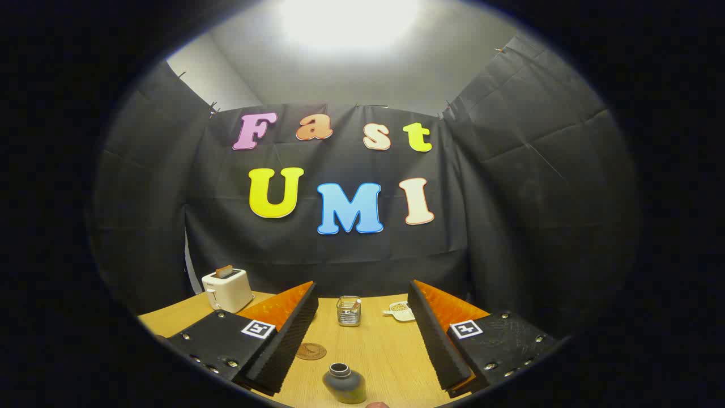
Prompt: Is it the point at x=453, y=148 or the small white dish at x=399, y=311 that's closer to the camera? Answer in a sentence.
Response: The small white dish at x=399, y=311 is closest.

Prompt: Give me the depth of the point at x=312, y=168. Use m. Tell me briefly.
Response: Roughly 0.950 m.

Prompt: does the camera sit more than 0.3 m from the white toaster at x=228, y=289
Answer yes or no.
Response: Yes

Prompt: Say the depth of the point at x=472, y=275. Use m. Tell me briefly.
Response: 0.800 m from the camera.

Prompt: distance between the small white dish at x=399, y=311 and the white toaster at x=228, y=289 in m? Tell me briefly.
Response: Around 0.655 m.

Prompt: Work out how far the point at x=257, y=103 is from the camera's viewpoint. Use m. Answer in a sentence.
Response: Its depth is about 1.930 m.

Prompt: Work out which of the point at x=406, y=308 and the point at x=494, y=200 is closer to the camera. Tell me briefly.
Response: The point at x=406, y=308, by the look of it.

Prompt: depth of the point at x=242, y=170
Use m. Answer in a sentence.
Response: I'd estimate 0.902 m.

